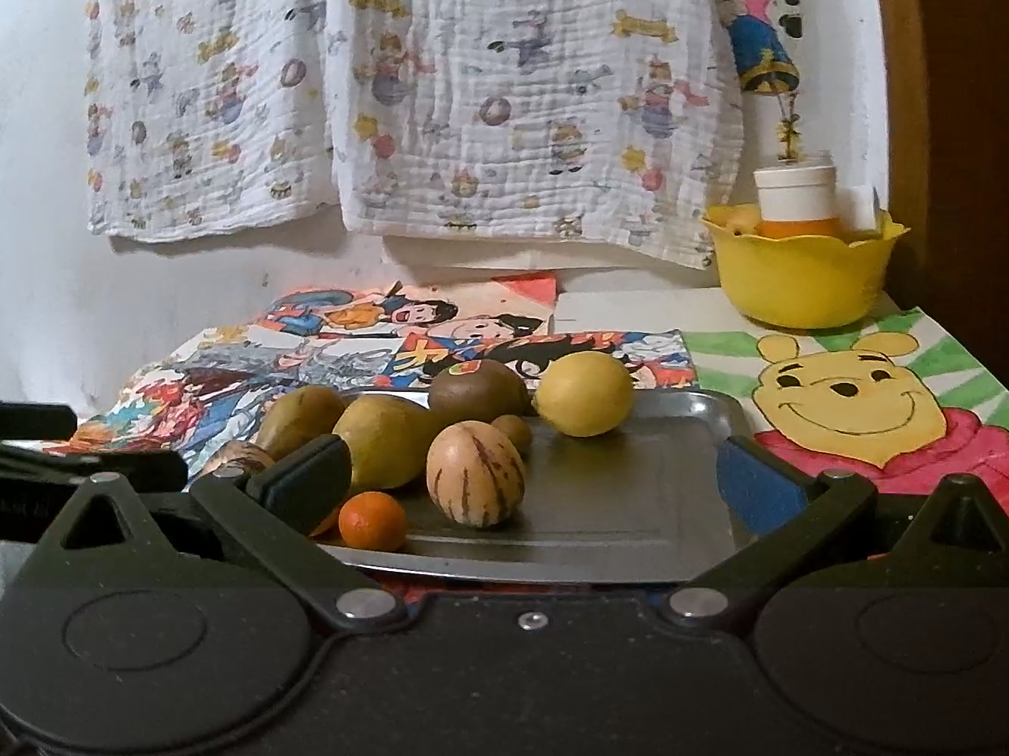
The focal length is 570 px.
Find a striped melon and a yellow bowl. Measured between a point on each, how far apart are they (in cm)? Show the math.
Striped melon: pixel (476, 484), depth ~ 25.7 cm
Yellow bowl: pixel (804, 266), depth ~ 45.0 cm
Difference across the image ~ 28.5 cm
Depth difference = 45.0 - 25.7 = 19.3 cm
Distance = sqrt(difference across the image**2 + depth difference**2) = sqrt(28.5**2 + 19.3**2) = 34.4 cm
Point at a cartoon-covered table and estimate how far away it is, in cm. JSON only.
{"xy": [983, 387], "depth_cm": 33.4}
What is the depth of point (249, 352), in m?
0.525
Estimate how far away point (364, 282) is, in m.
0.723
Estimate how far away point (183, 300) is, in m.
0.772
